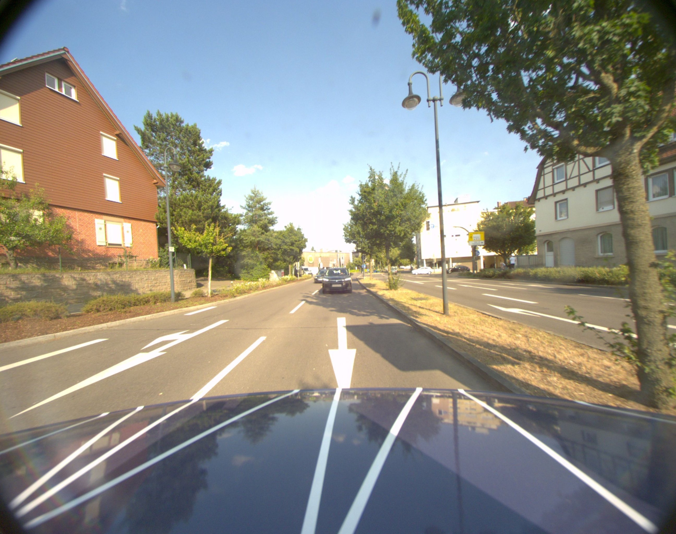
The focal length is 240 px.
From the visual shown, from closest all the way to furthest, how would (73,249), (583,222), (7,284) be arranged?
(7,284) < (73,249) < (583,222)

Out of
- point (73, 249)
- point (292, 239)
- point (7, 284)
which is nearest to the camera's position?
point (7, 284)

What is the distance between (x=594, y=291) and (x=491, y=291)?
4677 millimetres

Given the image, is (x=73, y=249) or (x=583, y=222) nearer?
(x=73, y=249)

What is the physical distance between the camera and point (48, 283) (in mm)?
11048

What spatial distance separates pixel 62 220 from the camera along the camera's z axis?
13.7m

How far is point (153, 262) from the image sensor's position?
59.9 ft

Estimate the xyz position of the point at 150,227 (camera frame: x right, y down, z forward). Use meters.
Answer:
(-14.70, -3.26, 18.49)

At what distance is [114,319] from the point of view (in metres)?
7.84

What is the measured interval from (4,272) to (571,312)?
72.7 feet

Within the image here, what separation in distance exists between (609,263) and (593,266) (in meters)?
1.00

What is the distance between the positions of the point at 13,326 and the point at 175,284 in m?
10.6

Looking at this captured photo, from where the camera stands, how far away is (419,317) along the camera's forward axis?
23.1 feet

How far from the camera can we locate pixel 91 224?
49.3ft

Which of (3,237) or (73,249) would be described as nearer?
(3,237)

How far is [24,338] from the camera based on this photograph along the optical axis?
578 centimetres

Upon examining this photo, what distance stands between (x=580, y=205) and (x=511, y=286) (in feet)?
26.3

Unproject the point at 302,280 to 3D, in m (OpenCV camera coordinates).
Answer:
(-4.68, 1.46, 30.52)

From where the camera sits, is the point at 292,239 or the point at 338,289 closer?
the point at 338,289

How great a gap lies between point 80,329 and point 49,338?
2.41 ft

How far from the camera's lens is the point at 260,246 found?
1062 inches

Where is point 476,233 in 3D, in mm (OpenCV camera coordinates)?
(16004, -4201, 27736)

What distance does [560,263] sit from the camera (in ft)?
63.2
